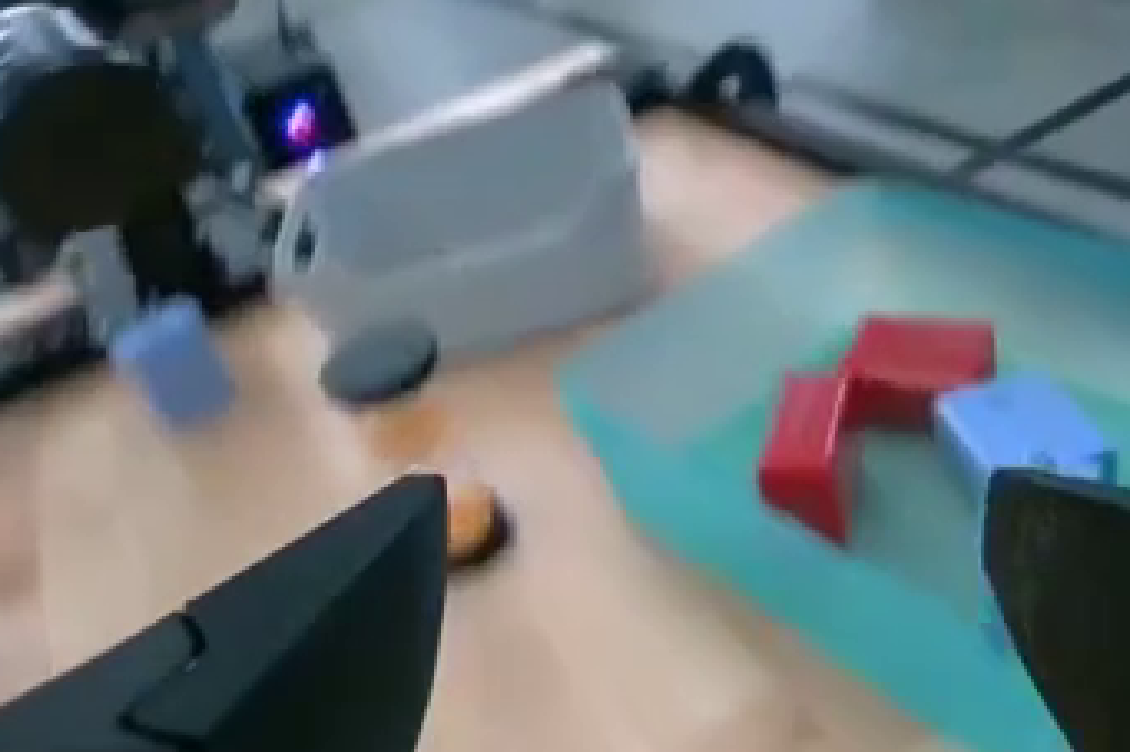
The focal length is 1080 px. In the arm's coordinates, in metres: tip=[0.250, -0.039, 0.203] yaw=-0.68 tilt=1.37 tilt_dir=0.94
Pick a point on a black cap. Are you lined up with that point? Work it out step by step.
Black cap: at (379, 366)
Going straight down, the gripper lands: below the picture
Gap right in the picture: about -0.171 m
Gap up in the picture: about 0.326 m
Picture right, in the arm's axes = (cos(yaw), sin(yaw)) = (cos(-0.68), sin(-0.68)) = (0.778, -0.629)
Picture up, in the arm's axes = (-sin(yaw), cos(yaw)) = (0.629, 0.778)
Move = gap right * picture right + gap up * picture up = -0.171 * (0.778, -0.629) + 0.326 * (0.629, 0.778) = (0.072, 0.361) m
Target = tip + move = (0.250, -0.039) + (0.072, 0.361) = (0.322, 0.322) m
Distance to move = sqrt(0.072^2 + 0.361^2) = 0.368 m
Lined up (within 0.02 m)? 0.368 >= 0.02, so no
